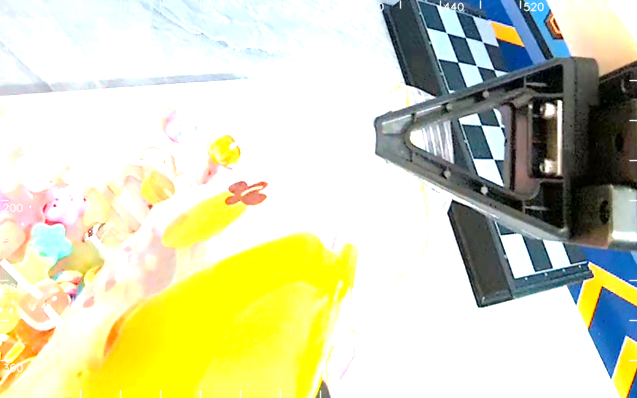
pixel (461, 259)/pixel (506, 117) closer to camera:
pixel (506, 117)
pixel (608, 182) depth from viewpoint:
0.205m
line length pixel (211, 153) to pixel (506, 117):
0.219m
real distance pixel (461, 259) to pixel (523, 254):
0.059m
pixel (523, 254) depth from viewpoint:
0.542m
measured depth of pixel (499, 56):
0.658m
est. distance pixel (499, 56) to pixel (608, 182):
0.493m
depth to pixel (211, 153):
0.394m
